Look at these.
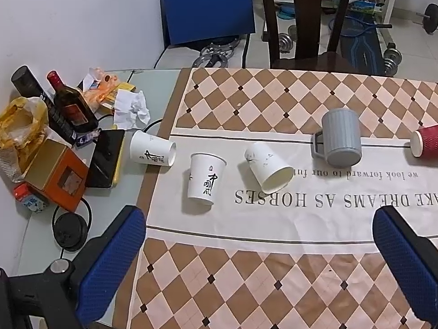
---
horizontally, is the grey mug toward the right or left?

Right

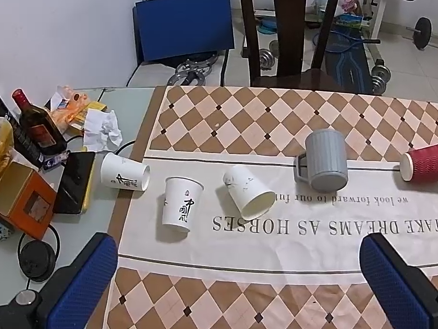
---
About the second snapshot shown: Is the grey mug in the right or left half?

Right

